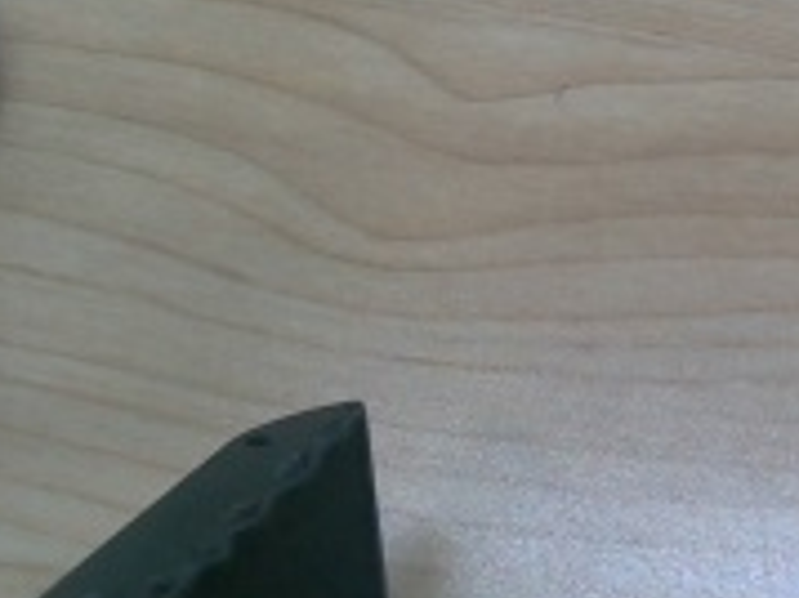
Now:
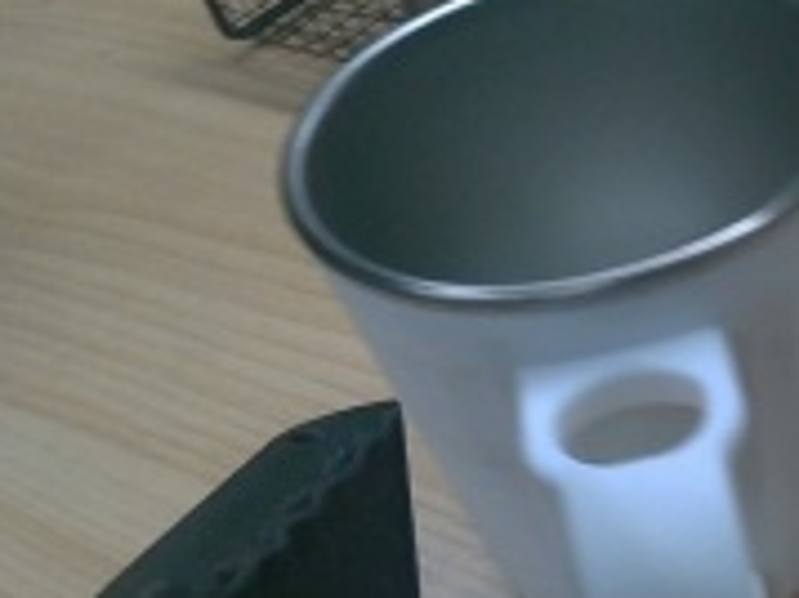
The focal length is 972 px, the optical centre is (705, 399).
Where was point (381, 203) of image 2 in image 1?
out of view
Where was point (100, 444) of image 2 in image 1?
out of view
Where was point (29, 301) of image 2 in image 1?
out of view
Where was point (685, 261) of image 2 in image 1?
out of view
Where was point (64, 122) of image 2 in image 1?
out of view
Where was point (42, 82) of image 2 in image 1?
out of view
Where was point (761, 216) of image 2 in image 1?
out of view
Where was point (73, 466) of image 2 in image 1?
out of view
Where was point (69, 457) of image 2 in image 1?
out of view
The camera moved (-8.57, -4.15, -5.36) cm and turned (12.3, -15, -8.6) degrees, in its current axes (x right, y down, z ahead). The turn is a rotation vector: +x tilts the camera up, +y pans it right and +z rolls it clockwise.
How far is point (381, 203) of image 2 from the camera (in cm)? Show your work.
Match in image 1: out of view, so can't triangulate
Depth ≈ 15.8 cm
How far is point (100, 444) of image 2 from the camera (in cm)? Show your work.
Match in image 1: out of view, so can't triangulate
Depth ≈ 25.1 cm
